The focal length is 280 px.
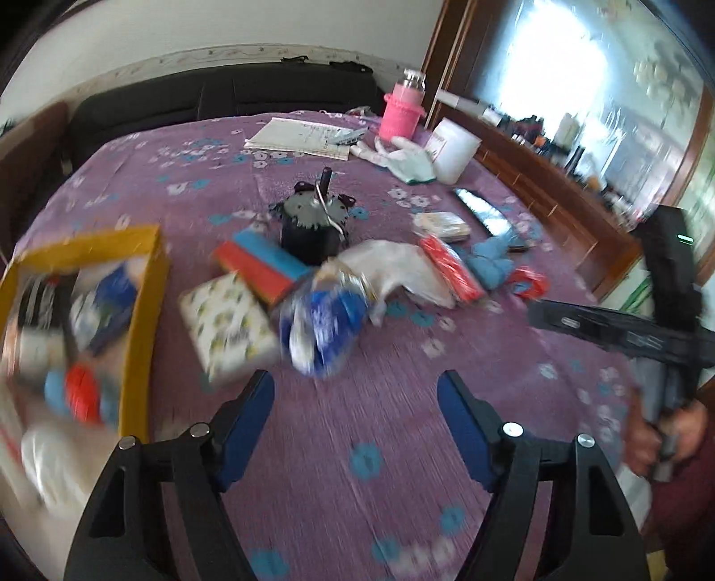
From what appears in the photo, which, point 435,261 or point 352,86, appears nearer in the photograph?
point 435,261

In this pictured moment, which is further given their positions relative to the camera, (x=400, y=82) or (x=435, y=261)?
(x=400, y=82)

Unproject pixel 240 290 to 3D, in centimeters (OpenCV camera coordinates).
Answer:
(-8.4, -0.7, 18.8)

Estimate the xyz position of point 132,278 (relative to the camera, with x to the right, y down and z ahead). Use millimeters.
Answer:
(-181, -18, 168)

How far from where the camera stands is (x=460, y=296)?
24.7 centimetres

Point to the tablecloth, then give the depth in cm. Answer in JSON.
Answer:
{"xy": [358, 425], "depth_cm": 17.1}

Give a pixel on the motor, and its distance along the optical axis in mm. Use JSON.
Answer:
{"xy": [313, 224], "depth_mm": 216}

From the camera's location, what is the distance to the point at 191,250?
23.1 cm

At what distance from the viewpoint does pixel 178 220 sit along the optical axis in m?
0.250

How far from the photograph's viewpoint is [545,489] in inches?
5.90

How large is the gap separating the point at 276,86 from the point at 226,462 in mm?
1573

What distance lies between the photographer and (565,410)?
0.206 metres

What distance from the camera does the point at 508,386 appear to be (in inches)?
8.43

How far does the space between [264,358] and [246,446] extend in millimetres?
98

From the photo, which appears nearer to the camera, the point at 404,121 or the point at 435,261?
the point at 435,261

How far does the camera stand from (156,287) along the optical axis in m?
0.176

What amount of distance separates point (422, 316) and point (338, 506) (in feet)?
0.566

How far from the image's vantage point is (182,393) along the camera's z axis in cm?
15.3

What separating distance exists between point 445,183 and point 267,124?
393mm
